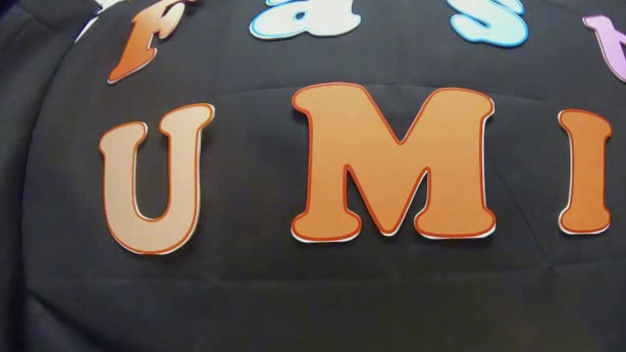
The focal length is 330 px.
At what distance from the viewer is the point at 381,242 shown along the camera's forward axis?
1.950 ft

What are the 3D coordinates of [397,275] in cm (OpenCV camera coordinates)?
(16.0, 21.8, 58.6)

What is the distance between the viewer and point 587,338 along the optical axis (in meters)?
0.494

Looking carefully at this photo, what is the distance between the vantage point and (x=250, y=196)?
0.637 meters

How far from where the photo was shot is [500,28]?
62.7 centimetres

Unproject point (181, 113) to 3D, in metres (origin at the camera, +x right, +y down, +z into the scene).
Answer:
(-0.298, -0.171, 0.692)

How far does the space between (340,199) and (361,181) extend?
0.181 feet

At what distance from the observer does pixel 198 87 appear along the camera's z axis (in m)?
0.705

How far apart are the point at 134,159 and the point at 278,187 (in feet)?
1.252

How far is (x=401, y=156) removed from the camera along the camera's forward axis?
599 mm

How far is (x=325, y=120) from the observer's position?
0.633m

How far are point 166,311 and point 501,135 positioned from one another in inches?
33.60

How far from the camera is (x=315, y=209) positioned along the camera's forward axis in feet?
1.999

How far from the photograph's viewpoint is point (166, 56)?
75.7 cm

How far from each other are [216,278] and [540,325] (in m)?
0.738

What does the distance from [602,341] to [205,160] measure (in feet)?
3.576

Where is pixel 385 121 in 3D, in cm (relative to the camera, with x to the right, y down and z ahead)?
(13.4, -12.1, 61.4)

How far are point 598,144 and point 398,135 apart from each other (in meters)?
0.493
